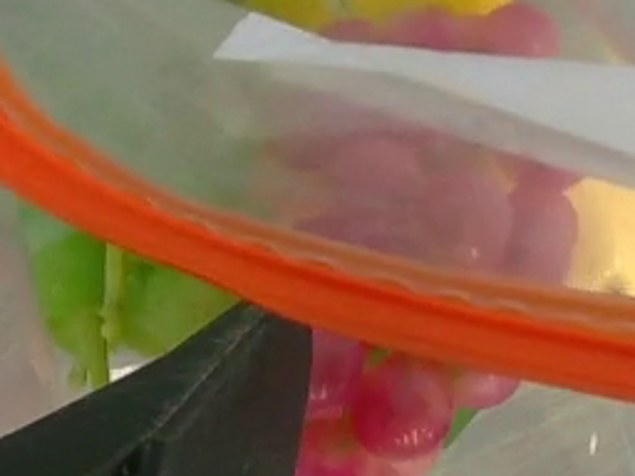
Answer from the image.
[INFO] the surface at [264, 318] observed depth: 5 inches.
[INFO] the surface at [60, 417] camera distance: 4 inches.
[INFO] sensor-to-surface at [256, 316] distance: 5 inches.
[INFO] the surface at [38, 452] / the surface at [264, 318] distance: 2 inches.
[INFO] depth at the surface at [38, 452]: 3 inches.
